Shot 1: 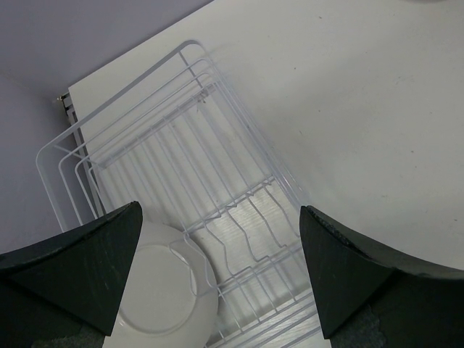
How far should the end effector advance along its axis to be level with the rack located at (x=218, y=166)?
9.2 inches
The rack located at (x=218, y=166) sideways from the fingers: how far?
0.8 inches left
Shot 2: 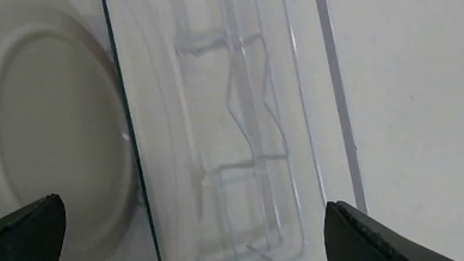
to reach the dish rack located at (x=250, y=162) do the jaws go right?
yep
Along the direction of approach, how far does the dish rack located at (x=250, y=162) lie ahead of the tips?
6.4 inches
